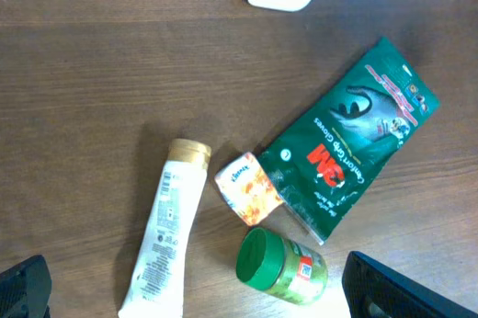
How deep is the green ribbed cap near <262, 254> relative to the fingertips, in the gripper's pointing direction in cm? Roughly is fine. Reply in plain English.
It's 17 cm.
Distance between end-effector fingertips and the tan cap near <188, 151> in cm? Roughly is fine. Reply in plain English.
approx 23 cm
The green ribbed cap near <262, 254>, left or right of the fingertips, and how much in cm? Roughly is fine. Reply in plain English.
Close to 7 cm to the right.
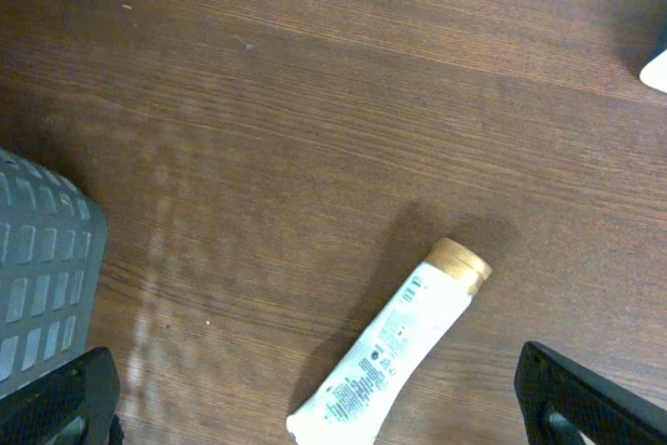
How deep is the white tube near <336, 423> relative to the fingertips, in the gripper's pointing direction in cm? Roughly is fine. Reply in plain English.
It's 14 cm.
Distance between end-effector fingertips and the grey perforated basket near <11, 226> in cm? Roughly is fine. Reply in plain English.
approx 23 cm
